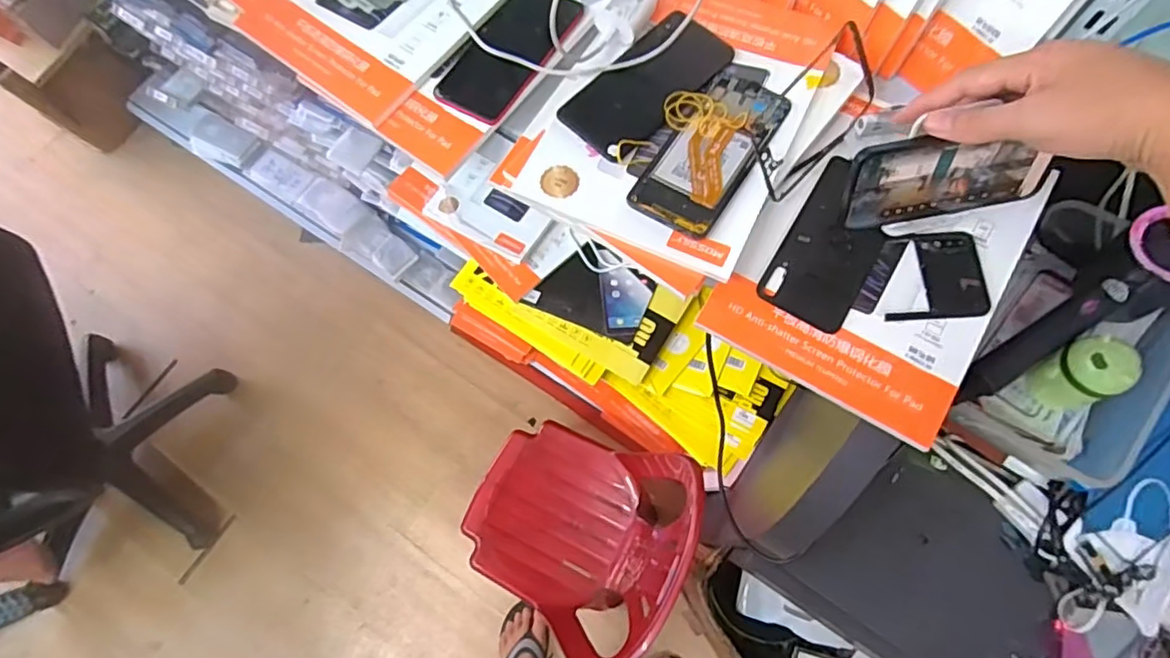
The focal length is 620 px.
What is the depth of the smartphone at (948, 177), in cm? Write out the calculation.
Edges: (846, 197), (1051, 159)
True size parallel to the image plane ≈ 15.6 cm
Size in the image = √((1051 − 846)² + (197 − 159)²) = 208 px
Depth = focal length × true size / size in the image = 620 × 15.6 / 208 = 46.5 cm
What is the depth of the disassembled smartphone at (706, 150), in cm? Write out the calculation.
Edges: (747, 67), (643, 213)
True size parallel to the image plane ≈ 14.9 cm
Size in the image = √((747 − 643)² + (213 − 67)²) = 179 px
Depth = focal length × true size / size in the image = 620 × 14.9 / 179 = 51.6 cm
